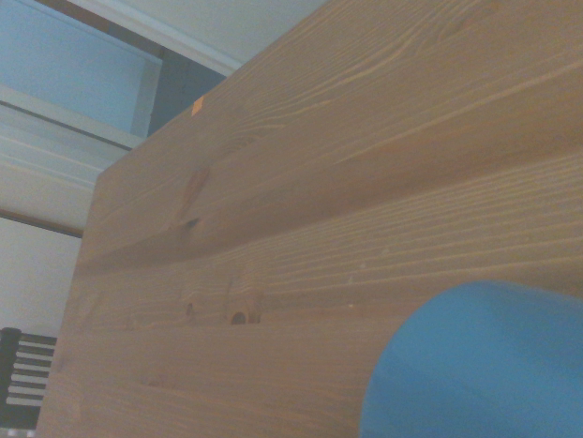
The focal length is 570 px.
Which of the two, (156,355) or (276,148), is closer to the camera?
(276,148)

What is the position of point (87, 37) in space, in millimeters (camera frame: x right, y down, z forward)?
(-796, -712, 2235)

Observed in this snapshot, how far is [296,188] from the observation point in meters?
0.354

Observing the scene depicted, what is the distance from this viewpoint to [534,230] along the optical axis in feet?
0.704

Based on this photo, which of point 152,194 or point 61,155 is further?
point 61,155

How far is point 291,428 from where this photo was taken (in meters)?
0.300

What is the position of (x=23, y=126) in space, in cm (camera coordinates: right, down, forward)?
(-63.5, -22.1, 135.8)

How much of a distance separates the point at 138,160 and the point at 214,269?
258 millimetres

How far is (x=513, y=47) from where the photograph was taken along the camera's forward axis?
245 millimetres

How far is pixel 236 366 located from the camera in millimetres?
358

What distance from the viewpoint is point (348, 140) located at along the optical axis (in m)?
0.323

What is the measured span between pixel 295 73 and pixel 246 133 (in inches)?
2.51

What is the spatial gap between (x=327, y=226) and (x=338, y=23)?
13.7 cm

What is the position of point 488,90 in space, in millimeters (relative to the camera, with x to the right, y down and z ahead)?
(86, -56, 249)

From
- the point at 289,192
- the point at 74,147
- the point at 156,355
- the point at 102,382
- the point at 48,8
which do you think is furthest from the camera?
the point at 48,8

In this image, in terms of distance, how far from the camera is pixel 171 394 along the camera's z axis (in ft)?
1.363

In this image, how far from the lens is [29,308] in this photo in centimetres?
147.0

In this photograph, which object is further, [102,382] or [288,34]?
[102,382]

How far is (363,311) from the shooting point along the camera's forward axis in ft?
0.912

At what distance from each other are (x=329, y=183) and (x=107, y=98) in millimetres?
2125

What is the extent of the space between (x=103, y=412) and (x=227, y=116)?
11.08 inches

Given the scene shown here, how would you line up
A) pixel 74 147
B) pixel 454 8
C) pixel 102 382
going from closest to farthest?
1. pixel 454 8
2. pixel 102 382
3. pixel 74 147

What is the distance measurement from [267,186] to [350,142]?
0.270ft
